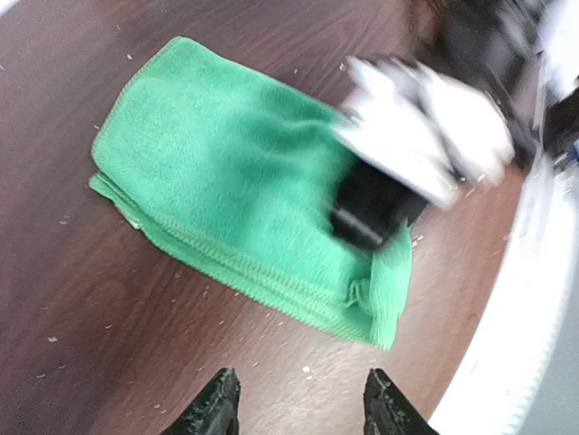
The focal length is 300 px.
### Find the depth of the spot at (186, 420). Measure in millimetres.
61

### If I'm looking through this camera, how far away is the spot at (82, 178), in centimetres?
19.7

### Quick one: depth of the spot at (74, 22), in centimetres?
22.4

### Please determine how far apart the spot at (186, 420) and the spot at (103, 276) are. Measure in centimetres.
16.9

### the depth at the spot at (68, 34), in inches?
8.6

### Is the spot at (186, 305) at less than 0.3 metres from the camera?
Yep

